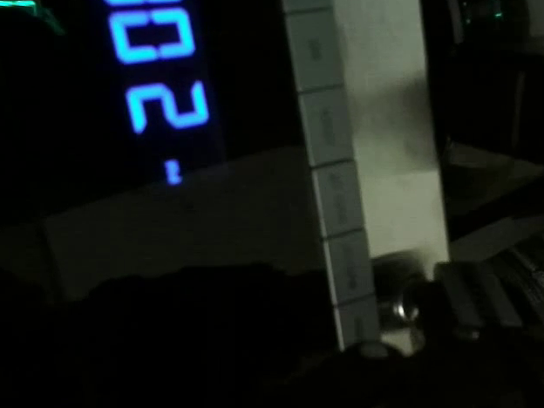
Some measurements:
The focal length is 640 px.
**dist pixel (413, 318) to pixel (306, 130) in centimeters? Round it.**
6cm

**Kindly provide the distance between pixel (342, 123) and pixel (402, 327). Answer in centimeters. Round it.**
6cm

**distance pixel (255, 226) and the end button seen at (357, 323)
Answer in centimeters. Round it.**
4cm

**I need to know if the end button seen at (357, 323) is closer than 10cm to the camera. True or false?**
false

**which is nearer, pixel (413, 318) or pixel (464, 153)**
pixel (413, 318)

